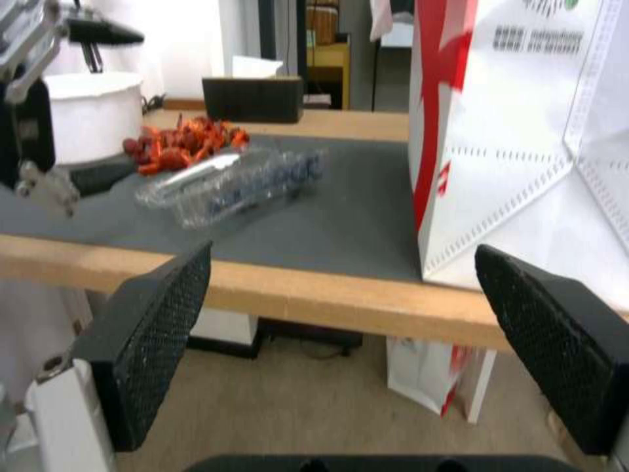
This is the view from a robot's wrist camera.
i need the depth for the container seen at <236, 181>

Looks like 39.3 centimeters.

I'd like the distance from the camera to point <474, 219>.

It's about 27.6 centimeters away.

How far from the camera would you say the bag seen at <510, 131> is?

I'd say 24.6 centimeters.

Depth to point <42, 291>, please.

About 107.2 centimeters from the camera.

Which has the lower depth value, point <610, 235> or point <497, 369>?

It's point <610, 235>.

Camera distance of point <518, 200>?

26.4 centimeters.

